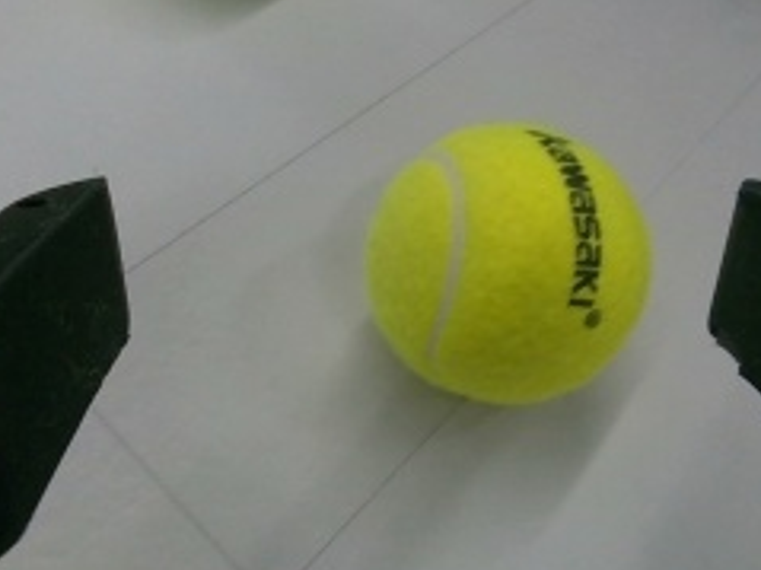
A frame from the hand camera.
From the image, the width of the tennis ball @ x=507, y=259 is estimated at 0.06 m.
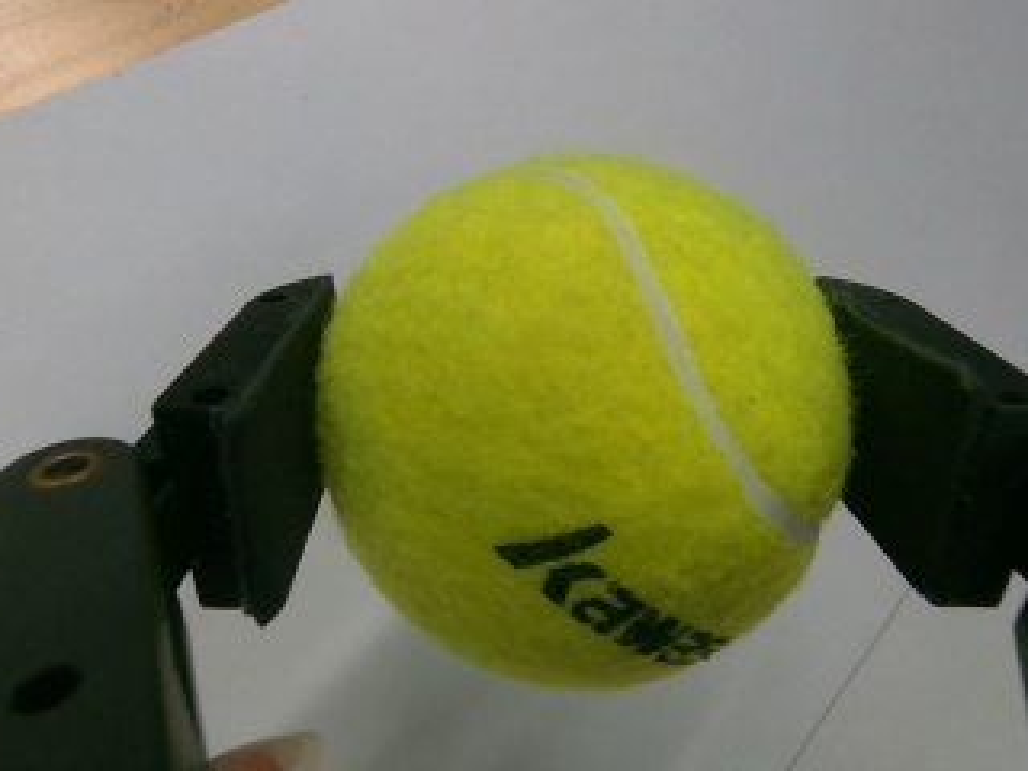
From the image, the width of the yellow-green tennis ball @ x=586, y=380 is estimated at 0.07 m.
